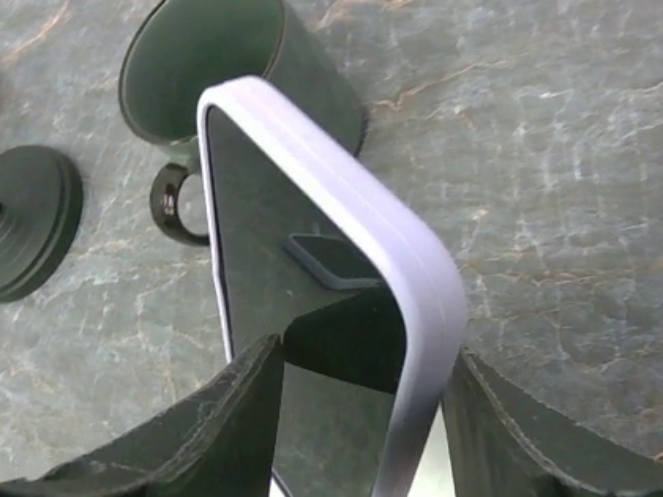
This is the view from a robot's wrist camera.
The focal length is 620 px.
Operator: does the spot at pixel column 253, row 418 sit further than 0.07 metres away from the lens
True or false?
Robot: true
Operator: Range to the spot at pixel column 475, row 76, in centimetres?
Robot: The spot at pixel column 475, row 76 appears at a camera distance of 30.8 centimetres.
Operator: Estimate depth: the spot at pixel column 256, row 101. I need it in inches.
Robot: Relative to the camera, the spot at pixel column 256, row 101 sits at a depth of 4.7 inches.
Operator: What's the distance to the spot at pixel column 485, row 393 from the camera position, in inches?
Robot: Seen from the camera, the spot at pixel column 485, row 393 lies at a depth of 4.1 inches.
